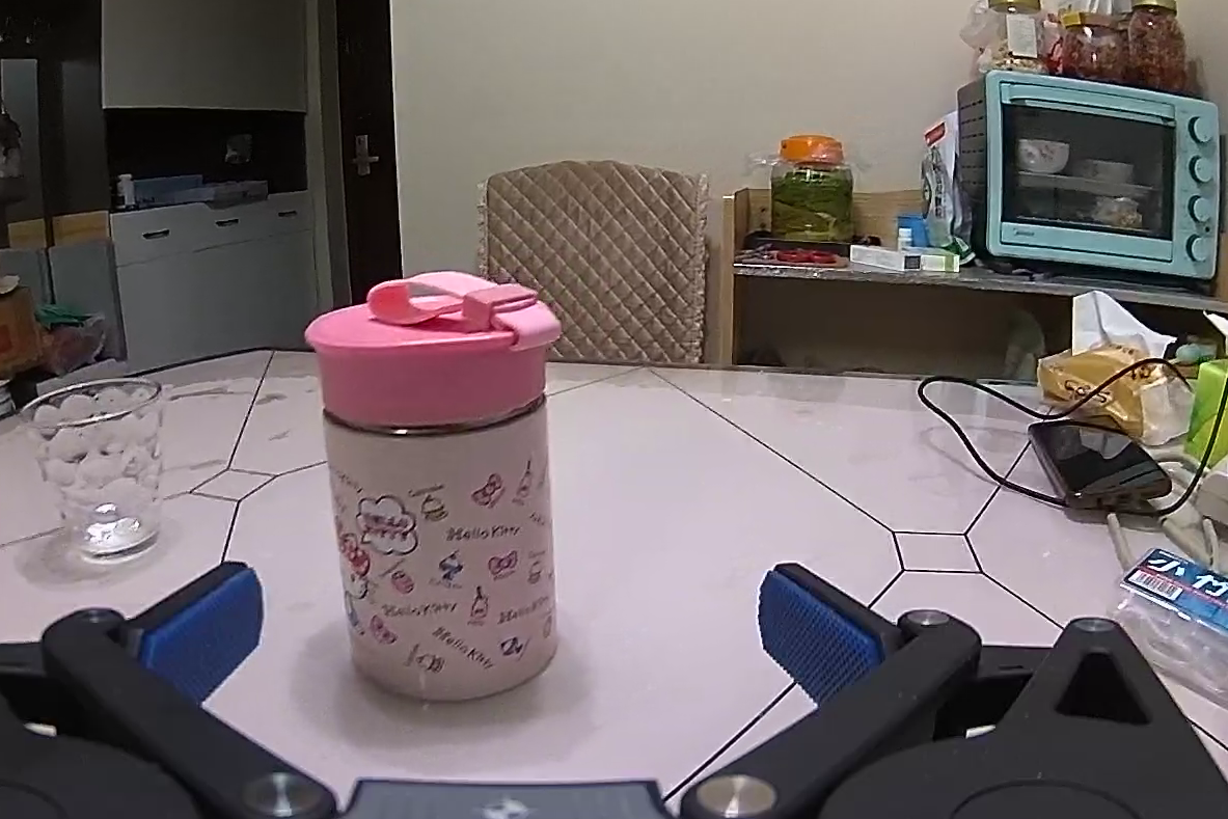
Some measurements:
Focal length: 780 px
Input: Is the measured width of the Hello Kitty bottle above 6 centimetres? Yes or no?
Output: yes
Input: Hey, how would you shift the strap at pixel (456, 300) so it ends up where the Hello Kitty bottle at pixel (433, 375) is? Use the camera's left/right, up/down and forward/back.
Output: left: 0.6 centimetres, then down: 2.6 centimetres, then back: 1.5 centimetres
